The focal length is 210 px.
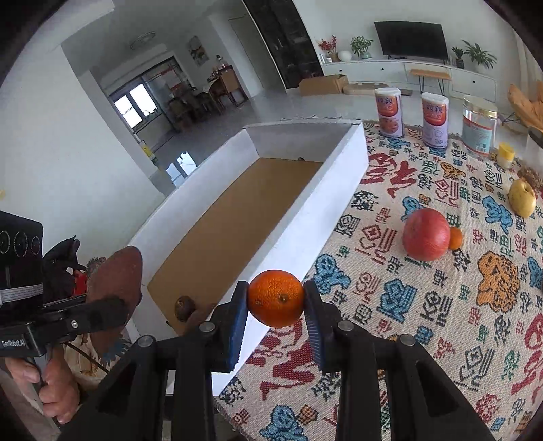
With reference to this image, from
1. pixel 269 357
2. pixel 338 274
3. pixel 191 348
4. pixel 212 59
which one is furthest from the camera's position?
pixel 212 59

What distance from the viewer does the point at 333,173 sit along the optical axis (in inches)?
10.41

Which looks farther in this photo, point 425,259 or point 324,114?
point 324,114

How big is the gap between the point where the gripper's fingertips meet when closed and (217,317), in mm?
51

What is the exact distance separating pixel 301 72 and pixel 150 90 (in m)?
3.598

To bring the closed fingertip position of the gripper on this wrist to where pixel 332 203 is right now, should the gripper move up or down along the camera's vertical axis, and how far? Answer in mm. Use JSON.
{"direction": "up", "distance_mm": 78}

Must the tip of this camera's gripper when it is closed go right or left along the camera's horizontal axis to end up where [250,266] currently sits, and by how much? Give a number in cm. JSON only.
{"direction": "left", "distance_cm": 2.5}

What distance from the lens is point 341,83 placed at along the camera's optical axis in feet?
6.682

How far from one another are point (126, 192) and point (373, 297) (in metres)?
2.055

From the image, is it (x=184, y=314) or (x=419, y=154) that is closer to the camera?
(x=184, y=314)

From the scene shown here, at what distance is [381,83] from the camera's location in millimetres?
1853

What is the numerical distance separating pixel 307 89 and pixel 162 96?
12.078 feet

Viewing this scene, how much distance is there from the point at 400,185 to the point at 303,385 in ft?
1.123

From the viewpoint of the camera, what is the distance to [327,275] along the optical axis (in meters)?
0.272

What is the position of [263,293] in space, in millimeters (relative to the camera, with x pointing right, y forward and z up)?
(-6, 106, -32)

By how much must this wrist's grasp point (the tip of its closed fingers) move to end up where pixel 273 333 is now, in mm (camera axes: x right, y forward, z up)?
(-3, 118, -93)

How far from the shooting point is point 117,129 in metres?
2.180

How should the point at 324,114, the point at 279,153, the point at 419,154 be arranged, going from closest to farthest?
the point at 419,154, the point at 279,153, the point at 324,114

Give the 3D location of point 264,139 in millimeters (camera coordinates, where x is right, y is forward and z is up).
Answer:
(-25, 476, 229)

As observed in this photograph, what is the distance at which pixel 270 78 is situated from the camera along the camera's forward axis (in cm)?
334.4

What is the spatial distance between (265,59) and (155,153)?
295.5 centimetres

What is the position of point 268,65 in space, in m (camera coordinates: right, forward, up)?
(-0.105, 3.080, 3.233)

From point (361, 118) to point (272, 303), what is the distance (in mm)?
2000

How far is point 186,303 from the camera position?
0.990 feet

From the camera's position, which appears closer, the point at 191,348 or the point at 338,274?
the point at 191,348

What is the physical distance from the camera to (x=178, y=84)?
374.3cm

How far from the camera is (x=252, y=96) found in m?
3.572
